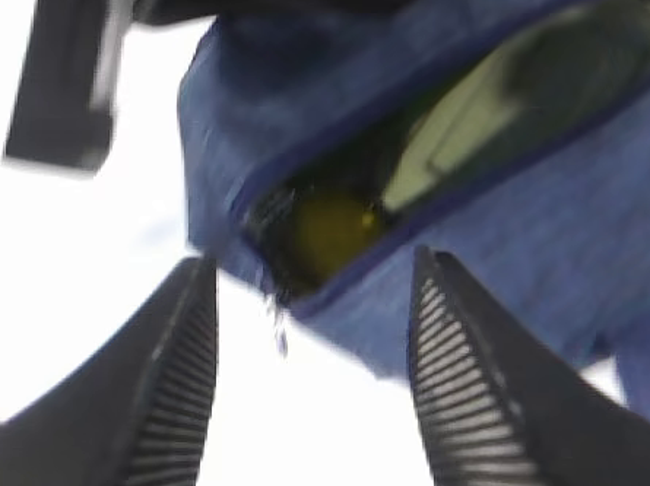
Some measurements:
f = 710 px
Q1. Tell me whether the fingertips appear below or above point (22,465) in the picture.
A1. Above.

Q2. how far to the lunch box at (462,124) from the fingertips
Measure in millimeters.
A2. Approximately 81 millimeters.

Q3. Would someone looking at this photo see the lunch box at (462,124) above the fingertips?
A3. Yes.

